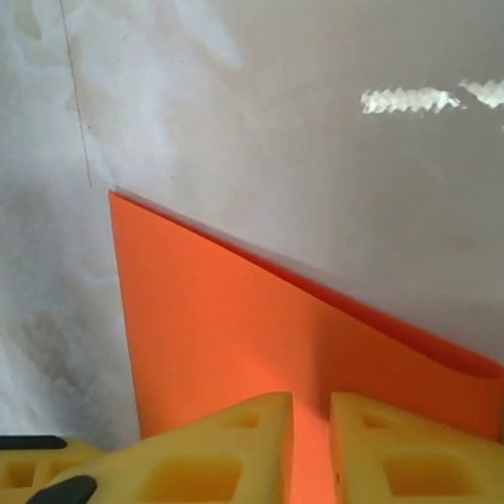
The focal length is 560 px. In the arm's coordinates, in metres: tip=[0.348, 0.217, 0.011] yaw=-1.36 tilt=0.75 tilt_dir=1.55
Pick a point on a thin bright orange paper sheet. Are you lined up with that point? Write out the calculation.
Thin bright orange paper sheet: at (228, 328)
Going straight down, the gripper lands at: (326, 409)
Gap right in the picture ≈ -0.025 m
Gap up in the picture ≈ 0.006 m
Picture right, in the arm's axes = (cos(yaw), sin(yaw)) = (cos(-1.36), sin(-1.36)) = (0.209, -0.978)
Picture up, in the arm's axes = (-sin(yaw), cos(yaw)) = (0.978, 0.209)
Move = gap right × picture right + gap up × picture up = -0.025 × (0.209, -0.978) + 0.006 × (0.978, 0.209) = (0.001, 0.026) m
New position = tip + move = (0.348, 0.217) + (0.001, 0.026) = (0.349, 0.243) m
Length of the move = √(0.001² + 0.026²) = 0.026 m
Lined up (within 0.02 m)? 0.026 ≥ 0.02, so no
